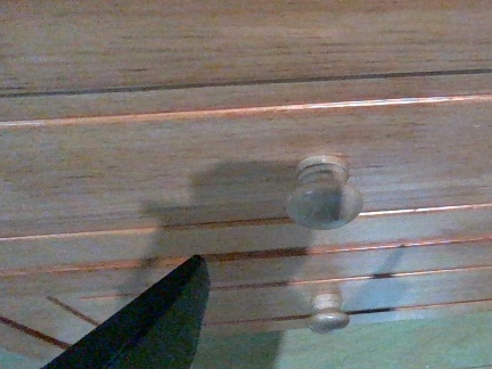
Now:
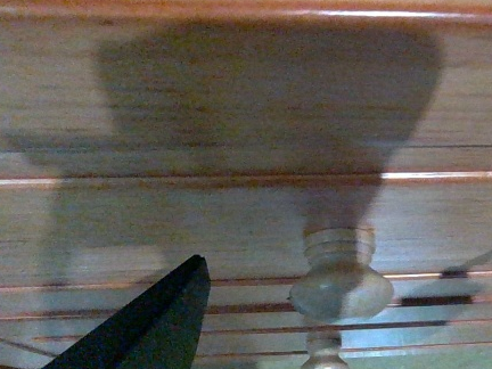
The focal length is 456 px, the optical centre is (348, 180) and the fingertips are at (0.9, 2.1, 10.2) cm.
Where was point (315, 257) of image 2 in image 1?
[303, 177]
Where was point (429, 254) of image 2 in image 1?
[395, 184]
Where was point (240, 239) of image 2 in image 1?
[250, 171]
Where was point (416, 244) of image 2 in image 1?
[382, 172]
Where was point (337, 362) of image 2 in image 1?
[337, 312]
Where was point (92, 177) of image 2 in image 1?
[144, 113]
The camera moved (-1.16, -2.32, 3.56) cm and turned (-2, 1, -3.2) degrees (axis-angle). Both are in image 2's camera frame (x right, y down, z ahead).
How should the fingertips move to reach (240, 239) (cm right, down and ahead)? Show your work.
Match in image 1: (250, 171)
Lens distortion: small
Without the rotation = (250, 171) rotated by (2, -1, 3.2) degrees = (243, 149)
Parallax in y = 149 - 239 = -90 px
Pixels from centre = 149 - 180 = -31 px
Depth = (focal length · move down - pixels from centre · move ahead) / parallax = (456 · (-2.32) - (-31) · 3.56) / (-90) = (-1057.92 - (-110.36)) / (-90) = -947.56 / (-90) = 10.5 cm
Right of the camera = (x - centre x) · depth / focal length = (240 - 348) · 10.5 / 456 = -2.5 cm
Down from the camera = (y - centre y) · depth / focal length = (239 - 180) · 10.5 / 456 = 1.4 cm
From the fingertips = (right, down, depth) - fingertips = (-2.5, 1.4, 10.5) - (0.9, 2.1, 10.2) = (-3.4, -0.7, 0.3) cm
Between the fingers? maybe
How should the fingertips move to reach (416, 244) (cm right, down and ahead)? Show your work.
Match in image 1: (382, 172)
Lens distortion: small
Without the rotation = (382, 172) rotated by (2, -1, 3.2) degrees = (375, 158)
Parallax in y = 158 - 244 = -86 px
Pixels from centre = 158 - 180 = -22 px
Depth = (focal length · move down - pixels from centre · move ahead) / parallax = (456 · (-2.32) - (-22) · 3.56) / (-86) = (-1057.92 - (-78.32)) / (-86) = -979.6 / (-86) = 11.4 cm
Right of the camera = (x - centre x) · depth / focal length = (416 - 348) · 11.4 / 456 = 1.7 cm
Down from the camera = (y - centre y) · depth / focal length = (244 - 180) · 11.4 / 456 = 1.6 cm
From the fingertips = (right, down, depth) - fingertips = (1.7, 1.6, 11.4) - (0.9, 2.1, 10.2) = (0.8, -0.5, 1.2) cm
Between the fingers? maybe
